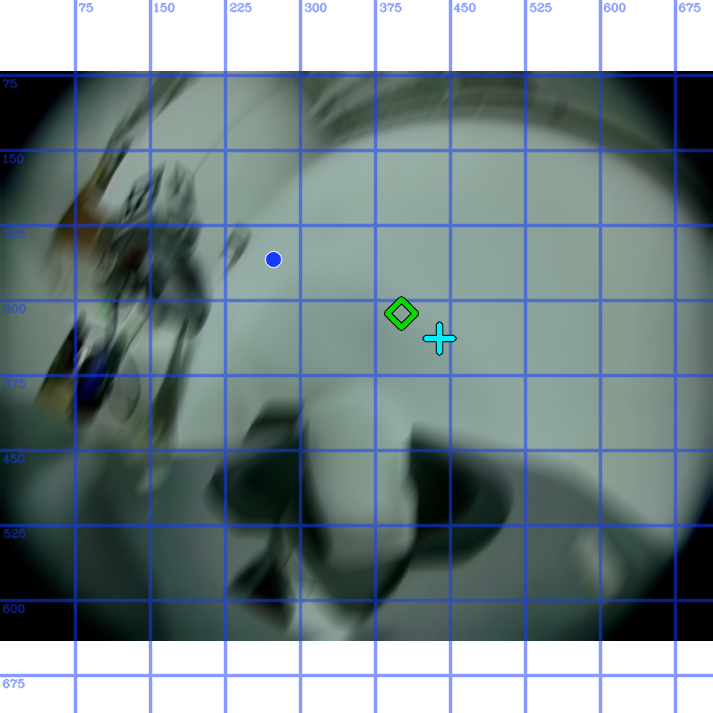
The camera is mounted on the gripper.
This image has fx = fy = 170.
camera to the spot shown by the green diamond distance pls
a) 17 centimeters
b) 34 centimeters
a) 17 centimeters
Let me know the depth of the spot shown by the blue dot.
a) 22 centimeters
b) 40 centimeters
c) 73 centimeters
b) 40 centimeters
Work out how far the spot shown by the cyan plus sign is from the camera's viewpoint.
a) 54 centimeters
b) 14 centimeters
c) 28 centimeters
b) 14 centimeters
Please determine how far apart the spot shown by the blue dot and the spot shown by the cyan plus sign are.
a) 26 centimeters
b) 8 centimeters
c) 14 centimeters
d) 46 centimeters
d) 46 centimeters
